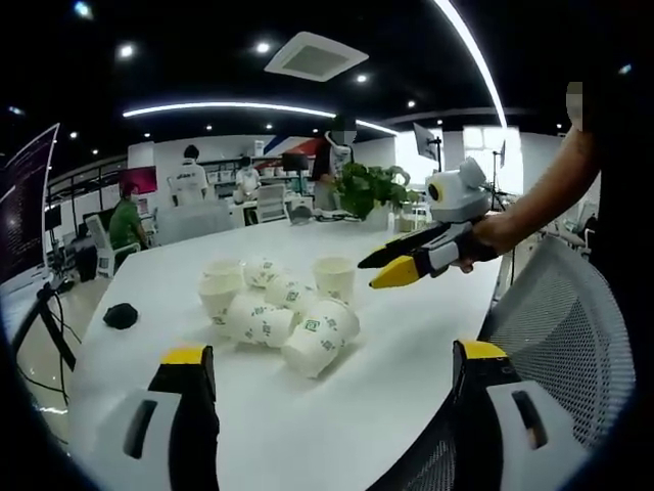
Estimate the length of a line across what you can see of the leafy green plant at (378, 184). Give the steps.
Real size ≈ 31.1 cm
Endpoints: (340, 196), (408, 175)
Size in pixels = sqrt((408 - 340)^2 + (196 - 175)^2) = 71 px
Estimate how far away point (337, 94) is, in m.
3.66
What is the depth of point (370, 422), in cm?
15.5
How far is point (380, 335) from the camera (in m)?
0.29
